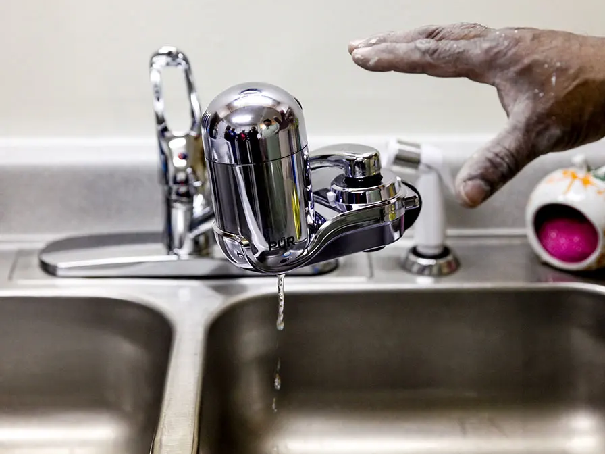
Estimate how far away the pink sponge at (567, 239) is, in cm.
71.7
